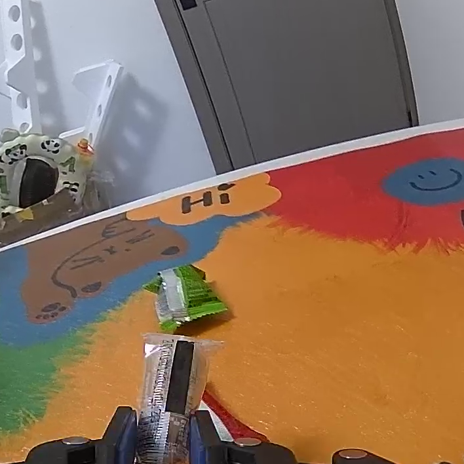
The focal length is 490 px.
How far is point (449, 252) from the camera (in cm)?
28.1
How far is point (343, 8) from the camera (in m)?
1.496
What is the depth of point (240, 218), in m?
0.419
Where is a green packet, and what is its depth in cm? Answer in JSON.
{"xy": [187, 297], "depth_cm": 30.9}
